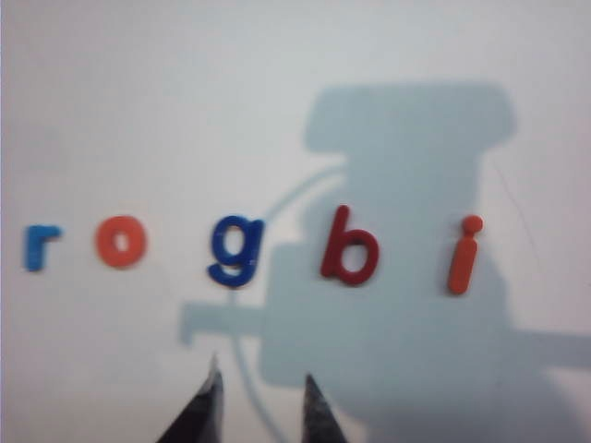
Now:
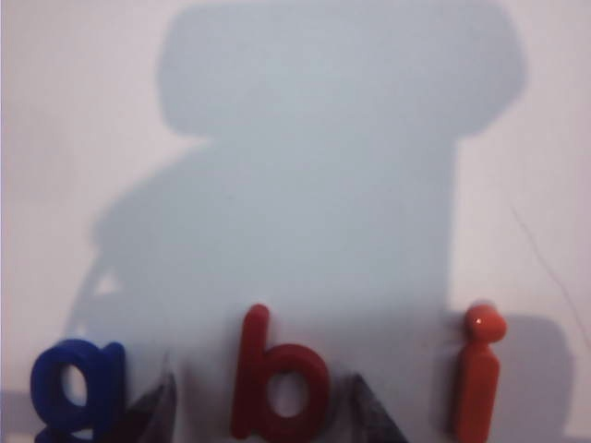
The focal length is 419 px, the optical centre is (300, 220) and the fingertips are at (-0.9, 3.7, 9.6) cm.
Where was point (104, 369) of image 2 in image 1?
[253, 231]
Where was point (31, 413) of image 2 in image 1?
[207, 254]
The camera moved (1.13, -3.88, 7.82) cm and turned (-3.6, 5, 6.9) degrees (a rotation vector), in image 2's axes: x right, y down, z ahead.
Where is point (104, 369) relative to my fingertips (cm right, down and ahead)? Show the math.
Match in image 1: (253, 231)
Lens distortion: small
With the camera's turn undone = (253, 231) rotated by (3.6, -5, -6.9) degrees = (216, 213)
Disparity in y = 213 - 369 = -156 px
Pixels from centre = 213 - 220 = -7 px
Depth = (focal length × move down - pixels from centre × move ahead) / disparity = (419 × (-3.88) - (-7) × 7.82) / (-156) = (-1625.72 - (-54.74)) / (-156) = -1570.98 / (-156) = 10.1 cm
Right of the camera = (x - centre x) × depth / focal length = (104 - 300) × 10.1 / 419 = -4.7 cm
Down from the camera = (y - centre y) × depth / focal length = (369 - 220) × 10.1 / 419 = 3.6 cm
Offset = (right, down, depth) - fingertips = (-4.7, 3.6, 10.1) - (-0.9, 3.7, 9.6) = (-3.8, -0.1, 0.5) cm
Between the fingers? maybe
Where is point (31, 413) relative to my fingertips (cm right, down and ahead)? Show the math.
Match in image 1: (207, 254)
Lens distortion: small
With the camera's turn undone = (207, 254) rotated by (3.6, -5, -6.9) degrees = (172, 241)
Disparity in y = 241 - 413 = -172 px
Pixels from centre = 241 - 220 = 21 px
Depth = (focal length × move down - pixels from centre × move ahead) / disparity = (419 × (-3.88) - 21 × 7.82) / (-172) = (-1625.72 - 164.22) / (-172) = -1789.94 / (-172) = 10.4 cm
Right of the camera = (x - centre x) × depth / focal length = (31 - 300) × 10.4 / 419 = -6.7 cm
Down from the camera = (y - centre y) × depth / focal length = (413 - 220) × 10.4 / 419 = 4.8 cm
Offset = (right, down, depth) - fingertips = (-6.7, 4.8, 10.4) - (-0.9, 3.7, 9.6) = (-5.8, 1.1, 0.8) cm
Between the fingers? no
